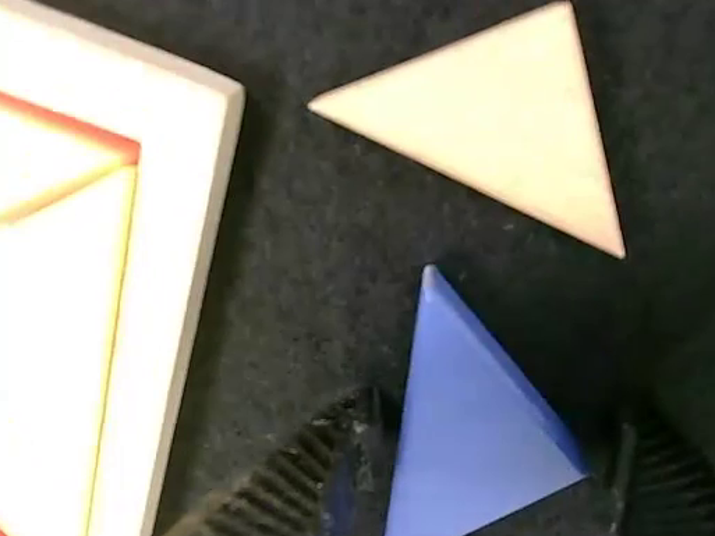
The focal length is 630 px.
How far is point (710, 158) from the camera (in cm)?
9.2
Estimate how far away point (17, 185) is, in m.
0.09
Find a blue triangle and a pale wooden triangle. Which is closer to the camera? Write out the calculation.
Blue triangle: at (485, 448), depth ≈ 11.2 cm
Pale wooden triangle: at (492, 110), depth ≈ 8.4 cm
Compare the depths: 8.4 < 11.2
Closer: pale wooden triangle
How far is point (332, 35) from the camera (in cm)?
8.6
